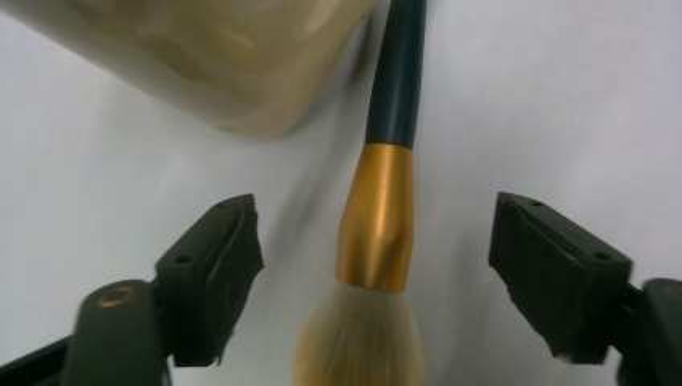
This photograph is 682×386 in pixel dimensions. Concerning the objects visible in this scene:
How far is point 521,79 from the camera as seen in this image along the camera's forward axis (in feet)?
0.434

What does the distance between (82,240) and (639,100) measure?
0.718 ft

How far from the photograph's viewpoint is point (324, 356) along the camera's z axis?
0.096m

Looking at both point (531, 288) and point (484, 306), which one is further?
point (484, 306)

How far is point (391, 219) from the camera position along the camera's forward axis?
0.108 meters

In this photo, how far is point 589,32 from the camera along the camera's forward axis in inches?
5.21

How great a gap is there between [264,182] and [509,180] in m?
0.092

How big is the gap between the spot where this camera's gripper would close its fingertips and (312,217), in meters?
0.028

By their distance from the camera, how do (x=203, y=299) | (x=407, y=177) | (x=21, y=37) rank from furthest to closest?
(x=21, y=37), (x=407, y=177), (x=203, y=299)

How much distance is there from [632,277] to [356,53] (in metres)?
0.135

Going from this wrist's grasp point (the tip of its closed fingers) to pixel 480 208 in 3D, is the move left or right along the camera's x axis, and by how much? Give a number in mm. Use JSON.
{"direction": "right", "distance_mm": 43}

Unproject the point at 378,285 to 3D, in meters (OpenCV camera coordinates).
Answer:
(0.011, 0.027, 0.103)

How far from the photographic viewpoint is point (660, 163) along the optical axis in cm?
13.1

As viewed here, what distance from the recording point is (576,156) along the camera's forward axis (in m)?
0.132

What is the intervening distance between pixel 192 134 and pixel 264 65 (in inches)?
2.76

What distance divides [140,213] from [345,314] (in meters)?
0.088

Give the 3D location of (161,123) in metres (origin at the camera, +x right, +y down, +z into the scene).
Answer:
(-0.069, -0.027, 0.133)

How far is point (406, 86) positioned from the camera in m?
0.117

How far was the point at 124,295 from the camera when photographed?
0.061 m

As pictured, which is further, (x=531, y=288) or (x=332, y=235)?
(x=332, y=235)

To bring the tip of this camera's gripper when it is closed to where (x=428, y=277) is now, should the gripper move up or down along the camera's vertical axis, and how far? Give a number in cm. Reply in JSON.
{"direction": "down", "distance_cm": 2.4}

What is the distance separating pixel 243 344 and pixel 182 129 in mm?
85

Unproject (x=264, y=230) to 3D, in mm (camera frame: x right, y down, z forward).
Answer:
(-29, 14, 132)

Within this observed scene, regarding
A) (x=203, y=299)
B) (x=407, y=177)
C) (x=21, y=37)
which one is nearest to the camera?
(x=203, y=299)

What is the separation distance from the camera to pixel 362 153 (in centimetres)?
11.6

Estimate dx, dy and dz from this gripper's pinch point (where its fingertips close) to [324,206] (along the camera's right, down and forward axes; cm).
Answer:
(-1.6, -0.2, 1.8)

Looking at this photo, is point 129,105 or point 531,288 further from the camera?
point 129,105
